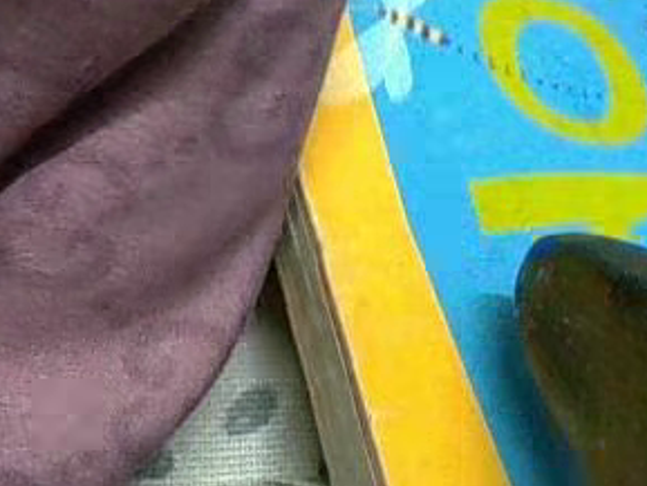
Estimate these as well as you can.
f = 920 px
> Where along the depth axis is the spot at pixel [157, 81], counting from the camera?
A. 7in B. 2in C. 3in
C. 3in
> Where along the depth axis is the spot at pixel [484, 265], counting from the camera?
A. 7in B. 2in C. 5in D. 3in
C. 5in
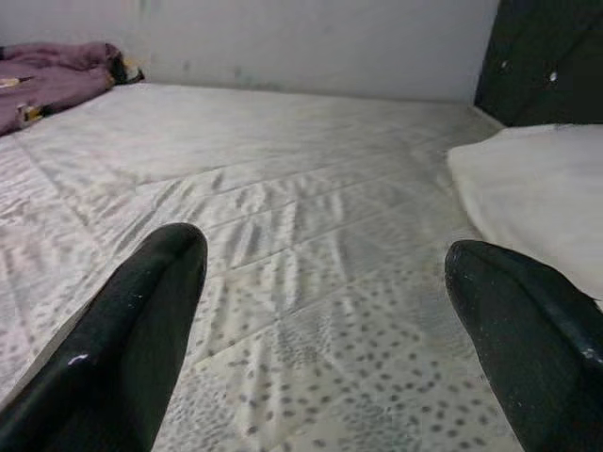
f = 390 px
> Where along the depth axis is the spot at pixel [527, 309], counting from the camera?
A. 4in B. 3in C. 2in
B. 3in
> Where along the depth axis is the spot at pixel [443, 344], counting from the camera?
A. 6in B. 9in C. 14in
C. 14in
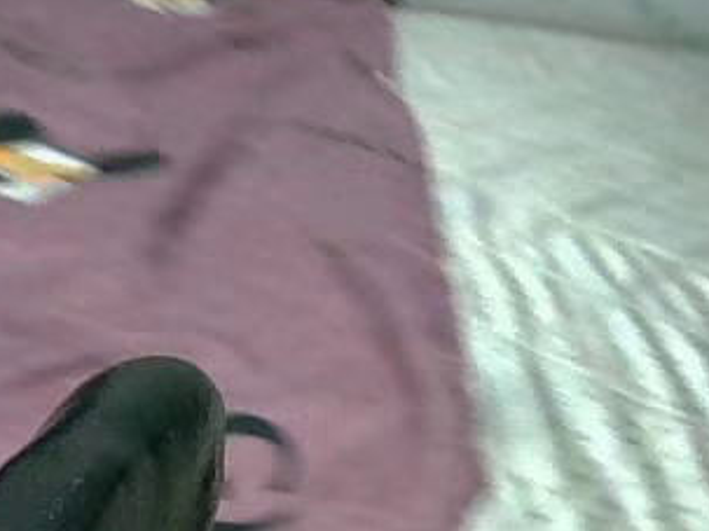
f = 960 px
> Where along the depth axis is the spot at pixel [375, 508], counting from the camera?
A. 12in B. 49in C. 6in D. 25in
A. 12in
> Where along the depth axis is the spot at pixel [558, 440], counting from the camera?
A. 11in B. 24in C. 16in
C. 16in
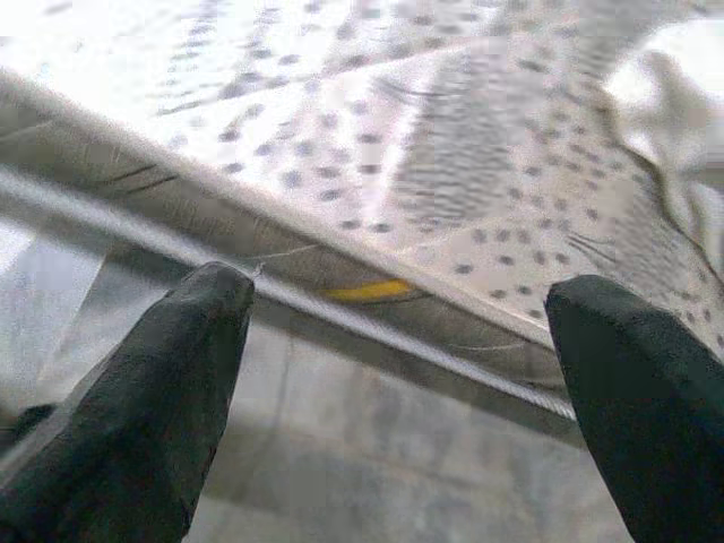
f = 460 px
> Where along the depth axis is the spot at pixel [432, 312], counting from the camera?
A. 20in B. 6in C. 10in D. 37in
C. 10in
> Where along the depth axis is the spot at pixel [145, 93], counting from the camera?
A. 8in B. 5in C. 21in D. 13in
A. 8in
